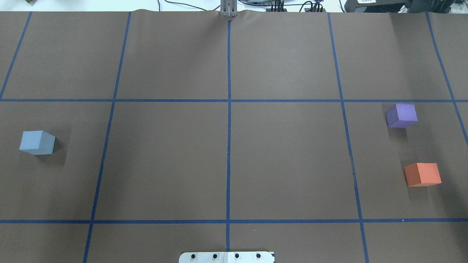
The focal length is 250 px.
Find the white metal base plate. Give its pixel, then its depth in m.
(229, 257), 0.705 m
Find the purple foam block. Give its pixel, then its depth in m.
(400, 115), 0.821 m
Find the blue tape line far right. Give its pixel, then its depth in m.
(457, 112), 0.896 m
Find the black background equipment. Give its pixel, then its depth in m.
(412, 6), 1.147 m
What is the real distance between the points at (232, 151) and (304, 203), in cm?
27.5
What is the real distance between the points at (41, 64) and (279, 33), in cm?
90.9
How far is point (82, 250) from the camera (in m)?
0.726
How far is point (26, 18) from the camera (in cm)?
102.2
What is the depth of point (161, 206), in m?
0.770
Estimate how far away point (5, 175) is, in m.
0.791
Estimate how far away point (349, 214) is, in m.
0.766
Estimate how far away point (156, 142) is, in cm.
84.8
